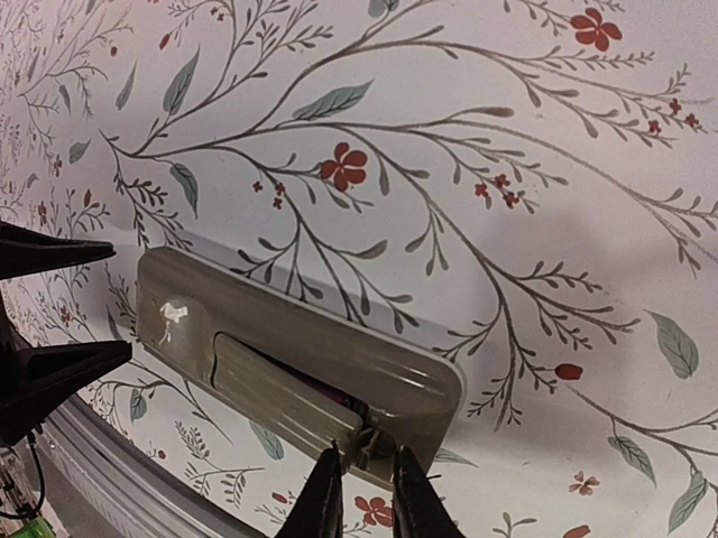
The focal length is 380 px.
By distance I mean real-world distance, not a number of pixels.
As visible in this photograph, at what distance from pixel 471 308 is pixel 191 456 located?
6.57 inches

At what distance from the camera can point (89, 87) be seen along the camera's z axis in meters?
0.169

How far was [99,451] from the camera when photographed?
9.17 inches

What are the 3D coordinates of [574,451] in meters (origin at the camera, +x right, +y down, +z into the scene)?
(0.069, 0.059, 0.100)

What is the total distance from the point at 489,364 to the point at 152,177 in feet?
0.513

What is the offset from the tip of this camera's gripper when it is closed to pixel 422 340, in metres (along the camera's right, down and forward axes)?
(0.018, -0.030, 0.022)

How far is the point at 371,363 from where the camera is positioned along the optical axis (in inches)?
4.02

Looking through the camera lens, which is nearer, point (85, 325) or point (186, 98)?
point (186, 98)

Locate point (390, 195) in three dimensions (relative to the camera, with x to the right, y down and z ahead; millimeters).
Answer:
(9, -21, 112)

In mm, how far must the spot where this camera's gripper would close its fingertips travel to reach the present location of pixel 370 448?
4

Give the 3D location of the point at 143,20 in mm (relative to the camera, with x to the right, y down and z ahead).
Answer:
(-111, -125, 145)

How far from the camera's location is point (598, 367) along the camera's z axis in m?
0.095

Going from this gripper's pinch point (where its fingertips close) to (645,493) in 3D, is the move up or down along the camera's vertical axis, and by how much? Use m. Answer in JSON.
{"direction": "down", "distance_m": 0.027}

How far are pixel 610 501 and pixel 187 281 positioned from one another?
169 millimetres

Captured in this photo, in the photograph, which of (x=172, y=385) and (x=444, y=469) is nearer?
(x=444, y=469)

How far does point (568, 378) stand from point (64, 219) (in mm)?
277

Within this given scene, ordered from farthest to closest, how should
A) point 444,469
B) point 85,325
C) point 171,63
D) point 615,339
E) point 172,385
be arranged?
1. point 85,325
2. point 172,385
3. point 171,63
4. point 444,469
5. point 615,339

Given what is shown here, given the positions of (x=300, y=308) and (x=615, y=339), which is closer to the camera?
(x=615, y=339)

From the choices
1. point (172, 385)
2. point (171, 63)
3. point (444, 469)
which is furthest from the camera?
point (172, 385)

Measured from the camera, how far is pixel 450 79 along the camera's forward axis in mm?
99

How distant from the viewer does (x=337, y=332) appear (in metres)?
0.110

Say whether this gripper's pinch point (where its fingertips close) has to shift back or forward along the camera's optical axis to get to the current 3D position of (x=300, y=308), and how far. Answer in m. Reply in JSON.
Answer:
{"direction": "forward", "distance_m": 0.026}

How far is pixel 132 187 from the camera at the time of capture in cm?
15.9

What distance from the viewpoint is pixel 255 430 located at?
15.0cm

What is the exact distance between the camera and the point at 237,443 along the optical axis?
156 millimetres

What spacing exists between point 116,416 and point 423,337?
8.46 inches

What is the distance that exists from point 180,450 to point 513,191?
0.666 ft
